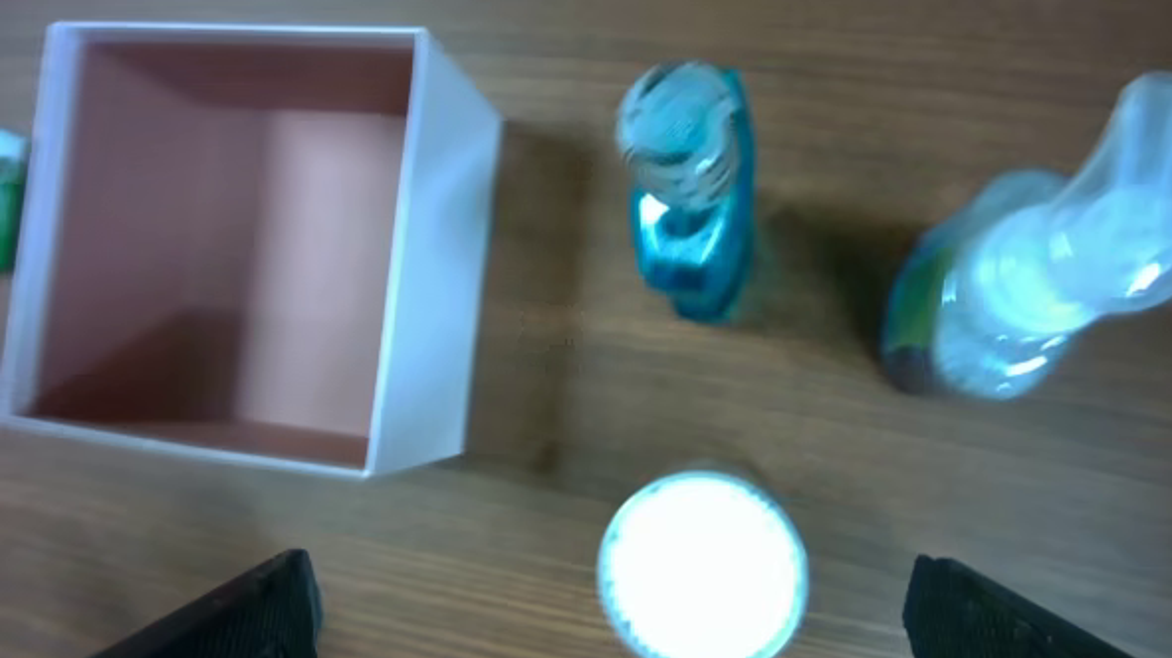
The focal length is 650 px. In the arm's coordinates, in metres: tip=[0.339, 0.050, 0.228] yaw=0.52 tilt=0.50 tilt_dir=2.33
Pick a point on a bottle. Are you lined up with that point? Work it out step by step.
Bottle: at (1063, 252)
Where the gripper would land: (690, 443)
Gap right in the image ≈ 0.102 m
Gap up in the image ≈ 0.064 m
Image right, in the arm's axes = (cos(yaw), sin(yaw)) = (cos(0.52), sin(0.52)) = (0.868, 0.497)
Image up, in the arm's axes = (-sin(yaw), cos(yaw)) = (-0.497, 0.868)
Move = gap right × image right + gap up × image up = 0.102 × (0.868, 0.497) + 0.064 × (-0.497, 0.868) = (0.057, 0.106) m
Target = tip + move = (0.339, 0.050) + (0.057, 0.106) = (0.396, 0.156) m
Length of the move = √(0.057² + 0.106²) = 0.120 m
Lined up (within 0.02 m)? 0.120 ≥ 0.02, so no
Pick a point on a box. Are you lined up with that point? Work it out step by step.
Box: at (252, 244)
Where the gripper would land: (690, 443)
Gap right in the image ≈ -0.259 m
Gap up in the image ≈ 0.113 m
Image right, in the arm's axes = (cos(yaw), sin(yaw)) = (cos(0.52), sin(0.52)) = (0.868, 0.497)
Image up, in the arm's axes = (-sin(yaw), cos(yaw)) = (-0.497, 0.868)
Move = gap right × image right + gap up × image up = -0.259 × (0.868, 0.497) + 0.113 × (-0.497, 0.868) = (-0.281, -0.031) m
Target = tip + move = (0.339, 0.050) + (-0.281, -0.031) = (0.058, 0.019) m
Length of the move = √((-0.281)² + (-0.031)²) = 0.283 m
Lined up (within 0.02 m)? 0.283 ≥ 0.02, so no
